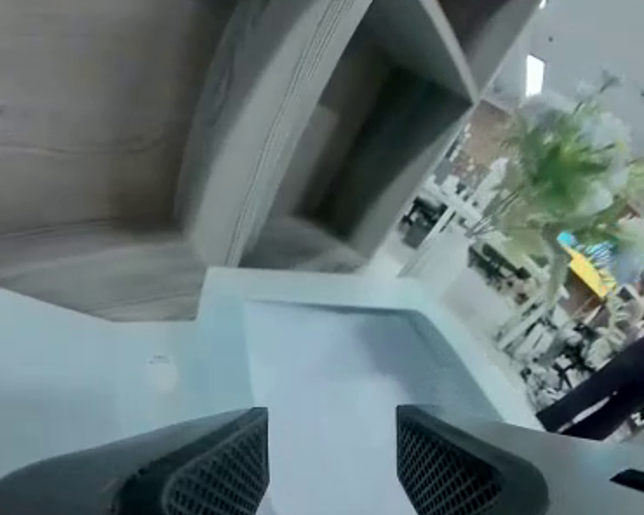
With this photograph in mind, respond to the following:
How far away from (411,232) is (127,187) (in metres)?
3.29

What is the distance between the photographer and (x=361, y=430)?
15.9cm

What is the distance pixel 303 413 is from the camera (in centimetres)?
15.3

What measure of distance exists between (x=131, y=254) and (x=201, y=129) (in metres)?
0.12

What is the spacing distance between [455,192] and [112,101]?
2.52 metres

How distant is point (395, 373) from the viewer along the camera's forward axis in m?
0.21

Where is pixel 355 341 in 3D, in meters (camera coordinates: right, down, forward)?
(0.029, 0.072, 0.217)

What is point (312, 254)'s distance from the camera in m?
0.35

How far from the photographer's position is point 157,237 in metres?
0.23

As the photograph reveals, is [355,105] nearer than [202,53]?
No

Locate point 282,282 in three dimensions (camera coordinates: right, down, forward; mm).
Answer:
(-28, 18, 186)

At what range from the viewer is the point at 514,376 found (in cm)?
201.4

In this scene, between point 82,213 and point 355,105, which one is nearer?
point 82,213

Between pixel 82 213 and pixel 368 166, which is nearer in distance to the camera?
pixel 82 213

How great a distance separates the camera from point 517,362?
208.7 cm

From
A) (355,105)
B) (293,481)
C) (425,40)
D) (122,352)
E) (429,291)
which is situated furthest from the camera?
(355,105)

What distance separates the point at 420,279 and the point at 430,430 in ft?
0.83

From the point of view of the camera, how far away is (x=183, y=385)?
0.14 meters

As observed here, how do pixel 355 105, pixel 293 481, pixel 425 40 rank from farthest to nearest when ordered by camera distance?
pixel 355 105 → pixel 425 40 → pixel 293 481

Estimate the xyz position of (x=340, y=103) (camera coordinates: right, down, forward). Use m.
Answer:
(0.024, -0.208, 0.330)

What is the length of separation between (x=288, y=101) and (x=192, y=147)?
0.12 metres

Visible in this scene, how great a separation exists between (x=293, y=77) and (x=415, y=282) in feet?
0.77

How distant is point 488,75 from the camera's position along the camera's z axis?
0.27 meters
